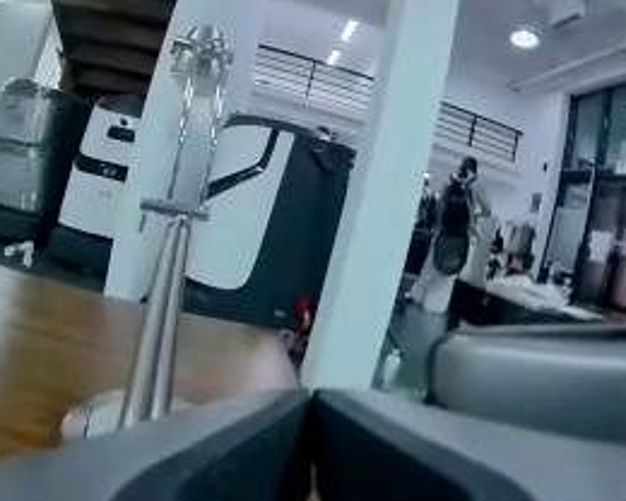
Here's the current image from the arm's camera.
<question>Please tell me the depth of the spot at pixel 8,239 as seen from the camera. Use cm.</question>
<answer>About 182.7cm from the camera.</answer>
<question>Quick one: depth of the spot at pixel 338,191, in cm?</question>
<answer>That's 152.4cm.</answer>
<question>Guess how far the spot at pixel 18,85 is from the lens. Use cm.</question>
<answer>It's about 169.3cm away.</answer>
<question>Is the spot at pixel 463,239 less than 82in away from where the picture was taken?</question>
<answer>nope</answer>
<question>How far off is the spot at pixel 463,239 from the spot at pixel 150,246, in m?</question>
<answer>Around 2.563m.</answer>
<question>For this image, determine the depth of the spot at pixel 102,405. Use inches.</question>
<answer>The spot at pixel 102,405 sits about 12.5in away.</answer>
